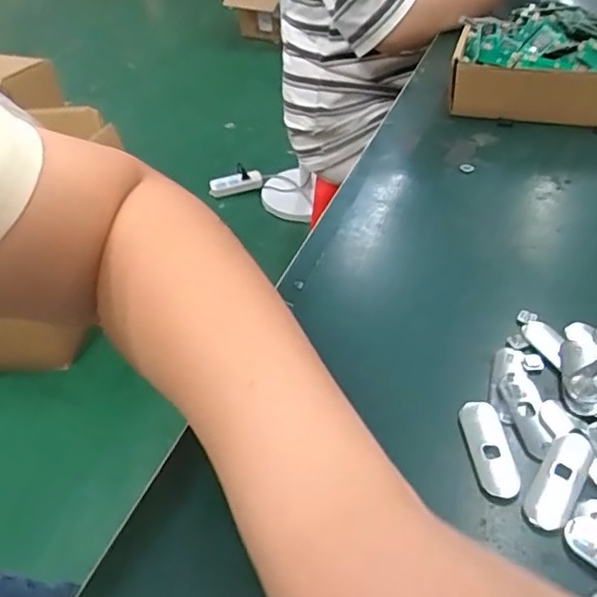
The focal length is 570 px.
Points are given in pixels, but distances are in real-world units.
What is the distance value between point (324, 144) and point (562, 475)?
746 millimetres

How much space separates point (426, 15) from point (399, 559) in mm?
736

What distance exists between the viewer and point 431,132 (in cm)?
52.0

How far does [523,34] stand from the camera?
0.51 meters

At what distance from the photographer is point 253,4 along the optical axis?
2.41m

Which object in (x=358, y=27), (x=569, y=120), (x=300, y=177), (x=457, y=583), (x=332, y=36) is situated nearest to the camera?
(x=457, y=583)

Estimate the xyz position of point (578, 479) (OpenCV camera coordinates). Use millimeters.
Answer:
(124, 80, 252)

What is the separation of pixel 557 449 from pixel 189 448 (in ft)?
0.57

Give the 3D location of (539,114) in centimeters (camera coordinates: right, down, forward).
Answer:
(22.1, -16.9, 50.6)

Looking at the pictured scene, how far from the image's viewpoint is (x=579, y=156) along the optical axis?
0.47 m

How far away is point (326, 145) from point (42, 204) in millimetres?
725

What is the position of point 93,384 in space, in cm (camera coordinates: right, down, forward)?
(-41.7, 17.4, 117.9)

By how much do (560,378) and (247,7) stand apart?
2566mm

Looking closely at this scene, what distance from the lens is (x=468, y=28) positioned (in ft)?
1.83

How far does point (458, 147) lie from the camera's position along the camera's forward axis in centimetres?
49.4

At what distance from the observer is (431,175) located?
0.46 meters

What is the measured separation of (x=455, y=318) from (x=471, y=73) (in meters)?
0.23

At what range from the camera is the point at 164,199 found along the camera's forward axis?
11.03 inches

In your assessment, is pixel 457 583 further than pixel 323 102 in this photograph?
No

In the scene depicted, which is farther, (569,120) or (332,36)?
(332,36)

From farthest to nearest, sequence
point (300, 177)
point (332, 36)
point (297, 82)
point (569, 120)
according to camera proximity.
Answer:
point (300, 177) → point (297, 82) → point (332, 36) → point (569, 120)

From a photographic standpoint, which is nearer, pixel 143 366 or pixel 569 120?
pixel 143 366

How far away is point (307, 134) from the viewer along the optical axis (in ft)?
3.05
